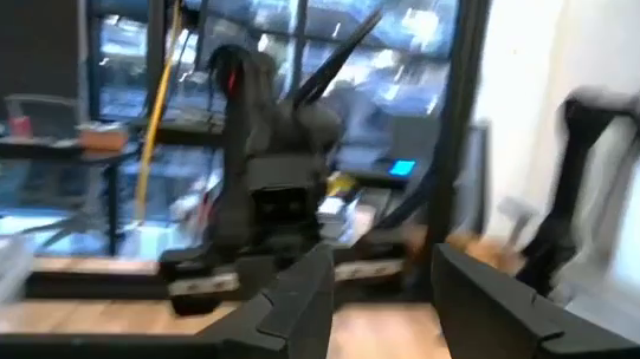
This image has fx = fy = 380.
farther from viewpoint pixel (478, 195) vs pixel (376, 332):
pixel (478, 195)
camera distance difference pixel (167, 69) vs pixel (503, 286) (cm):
105.3
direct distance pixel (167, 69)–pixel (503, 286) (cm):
120.1
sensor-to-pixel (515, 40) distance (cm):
338.6
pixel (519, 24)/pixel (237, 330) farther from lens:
pixel (519, 24)
